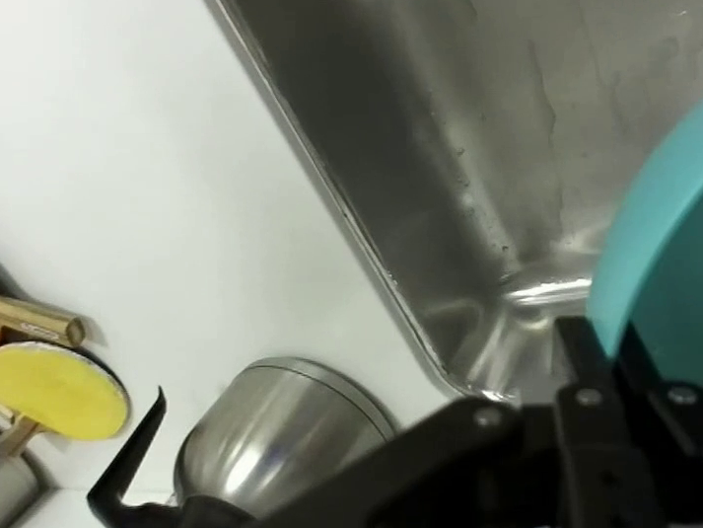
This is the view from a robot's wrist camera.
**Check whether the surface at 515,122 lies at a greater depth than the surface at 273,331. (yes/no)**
no

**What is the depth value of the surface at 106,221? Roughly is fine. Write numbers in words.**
seventy centimetres

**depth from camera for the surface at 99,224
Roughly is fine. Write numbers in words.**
seventy-one centimetres

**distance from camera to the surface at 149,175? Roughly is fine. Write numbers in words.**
sixty-three centimetres

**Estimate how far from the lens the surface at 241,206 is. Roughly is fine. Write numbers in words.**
sixty centimetres

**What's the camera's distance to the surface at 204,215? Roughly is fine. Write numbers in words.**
sixty-three centimetres

